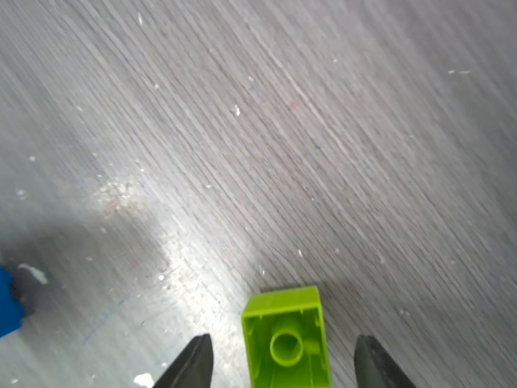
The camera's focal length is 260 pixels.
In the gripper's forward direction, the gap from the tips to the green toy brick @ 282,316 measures 0.016 m.
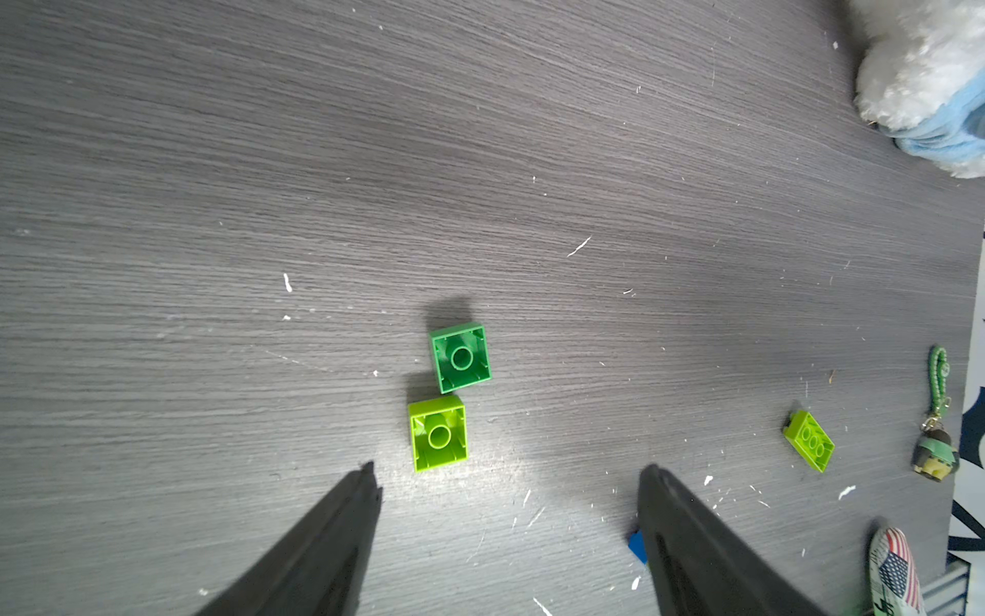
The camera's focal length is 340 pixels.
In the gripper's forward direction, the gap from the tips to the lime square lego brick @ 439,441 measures 0.082 m.
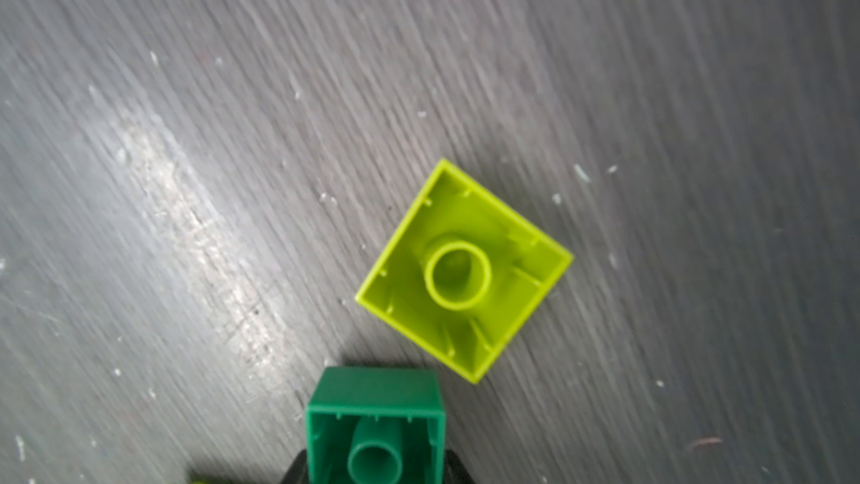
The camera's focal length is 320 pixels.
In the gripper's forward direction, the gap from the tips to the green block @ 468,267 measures 0.010 m.
